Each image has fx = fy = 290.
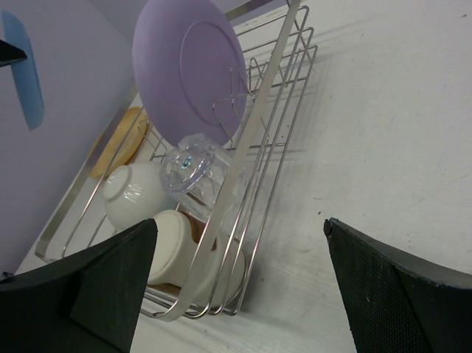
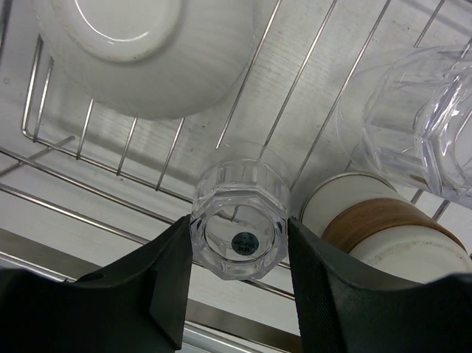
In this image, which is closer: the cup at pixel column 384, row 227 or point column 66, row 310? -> point column 66, row 310
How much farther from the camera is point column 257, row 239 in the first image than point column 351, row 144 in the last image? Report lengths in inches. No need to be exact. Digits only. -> 4
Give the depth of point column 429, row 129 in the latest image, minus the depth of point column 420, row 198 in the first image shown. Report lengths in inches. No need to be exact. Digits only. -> -5
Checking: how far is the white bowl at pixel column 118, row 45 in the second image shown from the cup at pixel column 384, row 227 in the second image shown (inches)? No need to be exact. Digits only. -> 6
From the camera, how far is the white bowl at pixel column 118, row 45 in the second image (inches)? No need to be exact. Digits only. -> 5
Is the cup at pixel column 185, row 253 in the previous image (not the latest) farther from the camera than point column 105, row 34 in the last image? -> Yep.
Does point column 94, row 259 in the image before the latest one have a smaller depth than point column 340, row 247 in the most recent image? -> Yep.
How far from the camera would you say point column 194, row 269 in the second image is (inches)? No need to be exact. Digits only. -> 10
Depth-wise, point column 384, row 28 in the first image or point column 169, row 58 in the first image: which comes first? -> point column 169, row 58 in the first image
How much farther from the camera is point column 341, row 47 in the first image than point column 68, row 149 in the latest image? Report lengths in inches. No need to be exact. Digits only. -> 7
